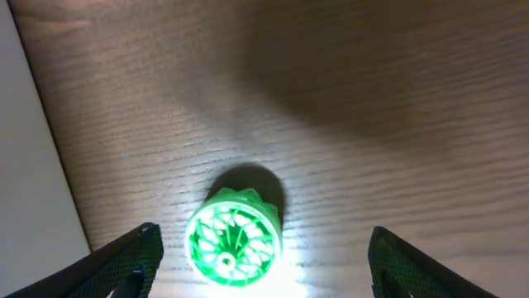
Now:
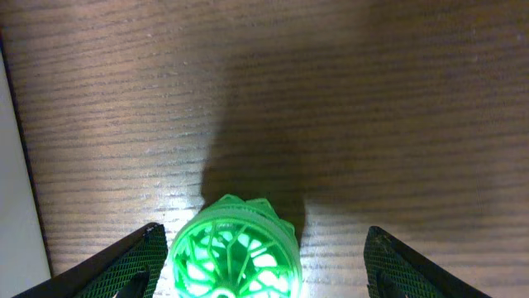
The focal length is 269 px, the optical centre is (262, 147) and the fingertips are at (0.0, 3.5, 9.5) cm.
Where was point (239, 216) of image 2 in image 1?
[232, 203]
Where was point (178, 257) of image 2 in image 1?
[192, 236]
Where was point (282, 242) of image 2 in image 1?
[265, 218]
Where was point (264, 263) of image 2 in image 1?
[253, 234]
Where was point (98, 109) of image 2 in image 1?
[117, 131]
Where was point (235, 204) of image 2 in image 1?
[230, 194]
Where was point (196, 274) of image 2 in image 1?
[206, 247]
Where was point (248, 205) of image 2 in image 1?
[239, 194]
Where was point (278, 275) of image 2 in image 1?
[266, 242]
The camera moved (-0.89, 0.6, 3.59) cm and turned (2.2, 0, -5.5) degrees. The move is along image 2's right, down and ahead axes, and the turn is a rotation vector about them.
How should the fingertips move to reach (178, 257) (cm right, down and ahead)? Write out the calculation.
Match in image 1: (192, 236)
Lens distortion: small
Corrected for the turn = (192, 236) rotated by (-2.2, 0, 5.5) degrees = (182, 240)
Parallax in y = 240 - 257 = -17 px
Pixels from centre = 240 - 147 = 93 px
Depth = (focal length * move down - pixels from centre * move ahead) / parallax = (269 * 0.6 - 93 * 3.59) / (-17) = (161.4 - 333.87) / (-17) = -172.47 / (-17) = 10.1 cm
Right of the camera = (x - centre x) * depth / focal length = (178 - 262) * 10.1 / 269 = -3.2 cm
Down from the camera = (y - centre y) * depth / focal length = (257 - 147) * 10.1 / 269 = 4.1 cm
From the fingertips = (right, down, depth) - fingertips = (-3.2, 4.1, 10.1) - (0.0, 3.5, 9.5) = (-3.2, 0.6, 0.6) cm
Between the fingers? maybe
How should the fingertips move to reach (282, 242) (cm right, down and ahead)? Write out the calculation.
Match in image 1: (265, 218)
Lens distortion: small
Corrected for the turn = (265, 218) rotated by (-2.2, 0, 5.5) degrees = (258, 229)
Parallax in x = 258 - 282 = -24 px
Pixels from centre = 258 - 262 = -4 px
Depth = (focal length * move right - pixels from centre * move ahead) / parallax = (269 * (-0.89) - (-4) * 3.59) / (-24) = (-239.41 - (-14.36)) / (-24) = -225.05 / (-24) = 9.4 cm
Right of the camera = (x - centre x) * depth / focal length = (282 - 262) * 9.4 / 269 = 0.7 cm
Down from the camera = (y - centre y) * depth / focal length = (242 - 147) * 9.4 / 269 = 3.3 cm
From the fingertips = (right, down, depth) - fingertips = (0.7, 3.3, 9.4) - (0.0, 3.5, 9.5) = (0.7, -0.2, -0.1) cm
Between the fingers? yes
